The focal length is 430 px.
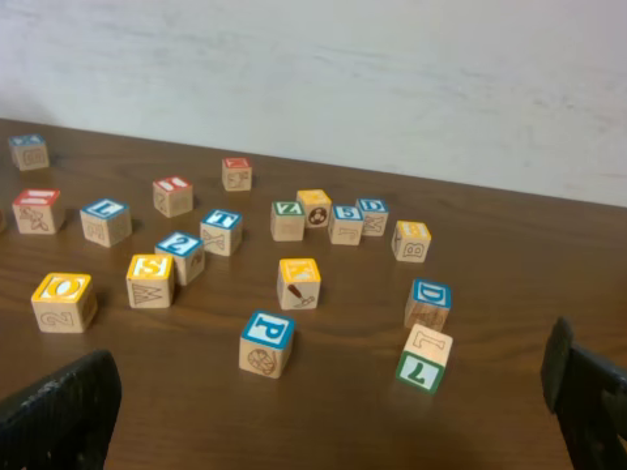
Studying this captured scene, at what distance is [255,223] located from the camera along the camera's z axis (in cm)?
45.6

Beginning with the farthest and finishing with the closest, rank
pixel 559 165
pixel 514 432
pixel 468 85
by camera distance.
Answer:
pixel 559 165 > pixel 468 85 > pixel 514 432

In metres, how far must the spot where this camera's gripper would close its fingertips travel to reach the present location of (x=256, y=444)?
0.182

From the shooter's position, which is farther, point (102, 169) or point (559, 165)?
point (559, 165)

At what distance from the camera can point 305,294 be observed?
344mm

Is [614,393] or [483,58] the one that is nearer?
[614,393]

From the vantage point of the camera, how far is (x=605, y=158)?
59.2 cm

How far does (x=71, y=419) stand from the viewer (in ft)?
0.248

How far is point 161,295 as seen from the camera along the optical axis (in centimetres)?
32.6

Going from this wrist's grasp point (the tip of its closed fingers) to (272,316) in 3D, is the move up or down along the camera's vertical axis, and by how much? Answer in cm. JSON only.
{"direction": "down", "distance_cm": 2.3}

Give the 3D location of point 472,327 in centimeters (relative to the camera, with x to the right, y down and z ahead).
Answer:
(13.7, 8.0, 36.1)

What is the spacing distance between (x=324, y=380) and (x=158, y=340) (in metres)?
0.122

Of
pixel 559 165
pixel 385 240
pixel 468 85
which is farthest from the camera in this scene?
pixel 559 165

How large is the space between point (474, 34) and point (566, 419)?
1.769 ft

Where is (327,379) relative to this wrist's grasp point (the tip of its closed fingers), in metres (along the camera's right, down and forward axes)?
(0.006, 0.066, 0.201)

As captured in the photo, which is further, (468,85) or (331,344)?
(468,85)

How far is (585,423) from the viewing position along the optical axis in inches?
3.12

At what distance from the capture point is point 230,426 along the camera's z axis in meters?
0.258

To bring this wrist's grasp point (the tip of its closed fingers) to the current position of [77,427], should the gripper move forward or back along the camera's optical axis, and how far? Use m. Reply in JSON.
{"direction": "back", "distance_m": 0.017}

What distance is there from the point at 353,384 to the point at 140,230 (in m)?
0.255

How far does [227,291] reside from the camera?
14.16 inches

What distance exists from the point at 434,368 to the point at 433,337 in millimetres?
23

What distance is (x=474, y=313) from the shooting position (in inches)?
14.77

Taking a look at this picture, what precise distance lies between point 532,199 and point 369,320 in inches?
15.68

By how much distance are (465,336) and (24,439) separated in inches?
13.21

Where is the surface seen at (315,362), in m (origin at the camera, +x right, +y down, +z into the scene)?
(0.002, 0.092, 0.307)

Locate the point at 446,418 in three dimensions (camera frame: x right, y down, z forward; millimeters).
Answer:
(89, 123, 281)
